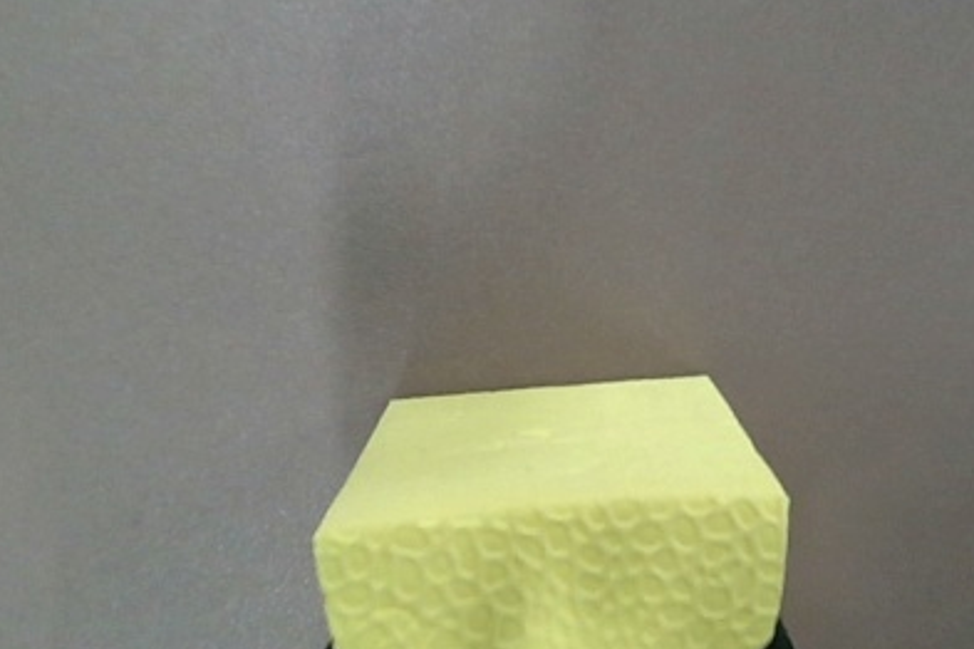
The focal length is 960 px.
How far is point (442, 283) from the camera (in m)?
0.179
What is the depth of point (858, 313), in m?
0.187
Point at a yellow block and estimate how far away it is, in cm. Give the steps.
Location: (551, 566)
Opposite edges: (330, 620), (774, 620)
Apparent size = 774 - 330 = 444 px
Physical size ≈ 5.5 cm
Depth = focal length * physical size / apparent size = 960 * 5.5 / 444 = 11.9 cm
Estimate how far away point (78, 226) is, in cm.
17.2
